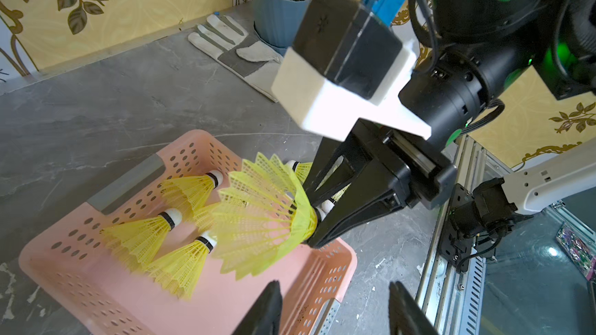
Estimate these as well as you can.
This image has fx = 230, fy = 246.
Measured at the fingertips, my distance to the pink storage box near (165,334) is 12.1 inches.
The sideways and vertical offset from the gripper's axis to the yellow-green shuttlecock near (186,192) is 7.7 inches to the left and 3.3 inches down.
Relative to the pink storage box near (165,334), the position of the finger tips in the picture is higher.
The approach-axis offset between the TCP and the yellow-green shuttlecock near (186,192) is 7.8 inches.
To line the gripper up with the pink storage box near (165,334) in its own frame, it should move 7.9 inches to the left and 8.3 inches down.
